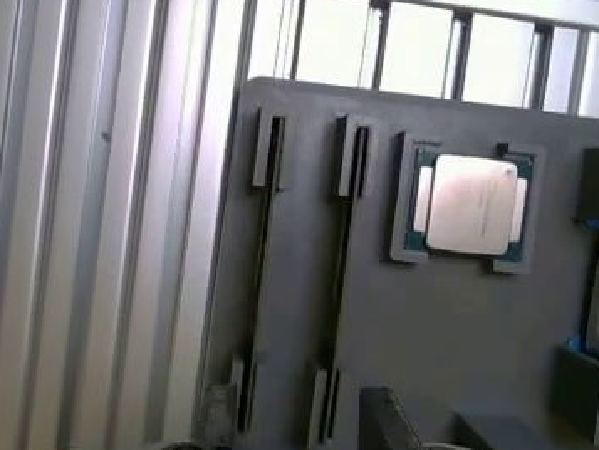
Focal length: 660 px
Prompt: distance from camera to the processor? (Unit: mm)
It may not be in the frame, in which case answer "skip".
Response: 298

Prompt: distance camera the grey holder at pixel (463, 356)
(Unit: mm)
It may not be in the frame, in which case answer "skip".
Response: 316

